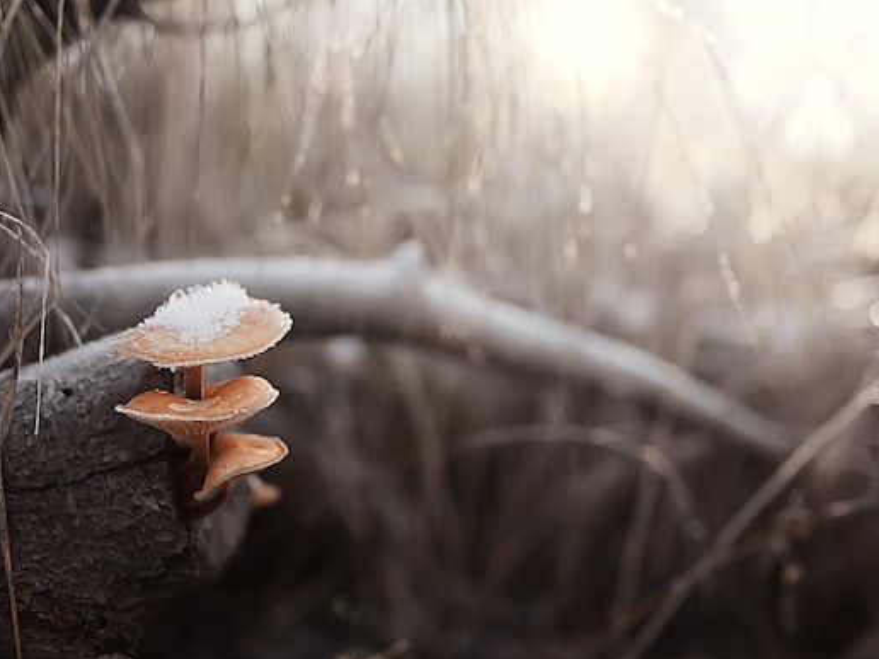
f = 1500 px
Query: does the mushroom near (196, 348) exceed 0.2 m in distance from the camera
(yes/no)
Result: yes
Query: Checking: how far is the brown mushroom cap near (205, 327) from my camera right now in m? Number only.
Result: 0.331
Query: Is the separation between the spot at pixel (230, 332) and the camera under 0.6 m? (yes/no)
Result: yes
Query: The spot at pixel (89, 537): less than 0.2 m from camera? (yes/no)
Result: no
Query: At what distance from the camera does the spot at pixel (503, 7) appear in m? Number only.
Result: 0.409
